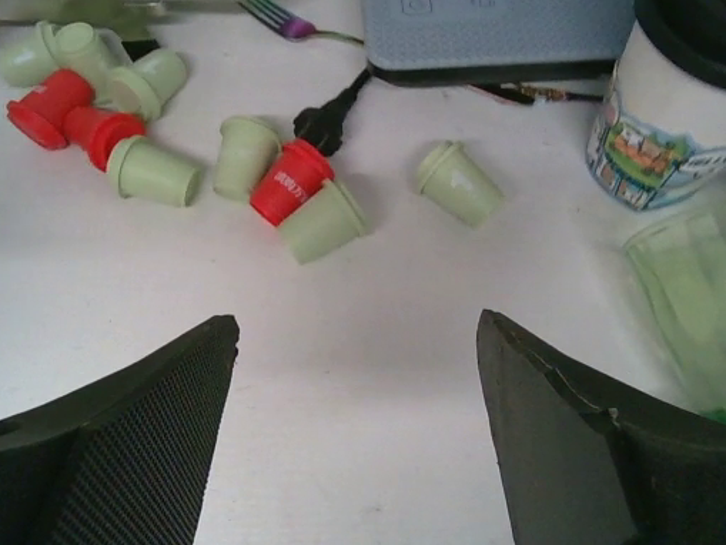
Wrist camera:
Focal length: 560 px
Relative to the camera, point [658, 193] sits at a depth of 295 mm.
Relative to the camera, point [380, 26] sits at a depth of 312 mm.
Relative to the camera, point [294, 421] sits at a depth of 266 mm.
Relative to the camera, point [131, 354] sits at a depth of 281 mm.
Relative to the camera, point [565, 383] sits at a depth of 95 mm.
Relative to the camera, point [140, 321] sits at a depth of 289 mm.
